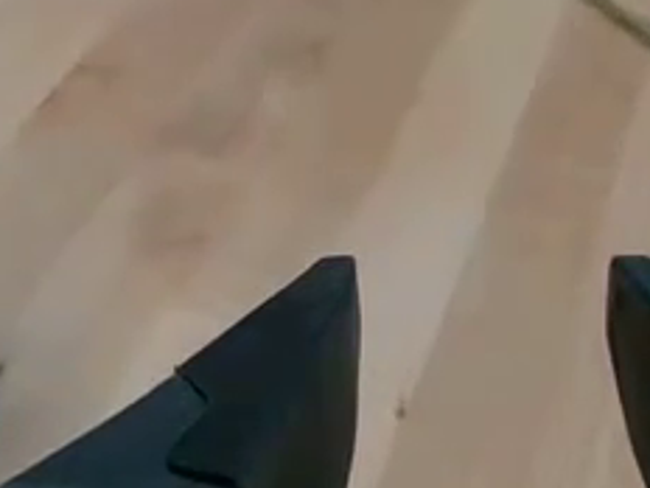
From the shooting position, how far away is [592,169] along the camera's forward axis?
1.300 feet

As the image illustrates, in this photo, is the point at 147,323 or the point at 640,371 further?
the point at 147,323

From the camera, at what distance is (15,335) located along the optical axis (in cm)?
33.4

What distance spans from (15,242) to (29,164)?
3.7cm

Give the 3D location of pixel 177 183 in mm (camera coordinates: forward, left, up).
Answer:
(375, 59, 25)

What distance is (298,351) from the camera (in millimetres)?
80

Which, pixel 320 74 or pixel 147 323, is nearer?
pixel 147 323

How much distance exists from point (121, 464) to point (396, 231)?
1.018ft

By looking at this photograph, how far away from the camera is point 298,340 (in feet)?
0.270

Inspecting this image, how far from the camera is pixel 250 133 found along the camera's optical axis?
39.1cm

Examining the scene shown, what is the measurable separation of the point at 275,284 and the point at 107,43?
0.145 metres

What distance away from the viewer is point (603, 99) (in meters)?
0.421

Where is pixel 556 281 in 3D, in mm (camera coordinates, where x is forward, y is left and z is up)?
(364, -94, -15)

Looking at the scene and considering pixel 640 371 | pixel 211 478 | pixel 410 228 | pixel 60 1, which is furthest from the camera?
pixel 60 1

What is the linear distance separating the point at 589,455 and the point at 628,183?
5.09 inches

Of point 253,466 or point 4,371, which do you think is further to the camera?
point 4,371

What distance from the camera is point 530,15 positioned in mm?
447

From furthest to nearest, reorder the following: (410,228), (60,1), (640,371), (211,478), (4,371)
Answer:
(60,1)
(410,228)
(4,371)
(640,371)
(211,478)

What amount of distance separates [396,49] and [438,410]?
0.591 ft

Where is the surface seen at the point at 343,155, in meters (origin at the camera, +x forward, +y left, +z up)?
(0.389, -0.009, 0.038)

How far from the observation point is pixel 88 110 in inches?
15.37

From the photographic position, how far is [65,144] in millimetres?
380

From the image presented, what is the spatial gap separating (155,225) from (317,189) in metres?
0.067
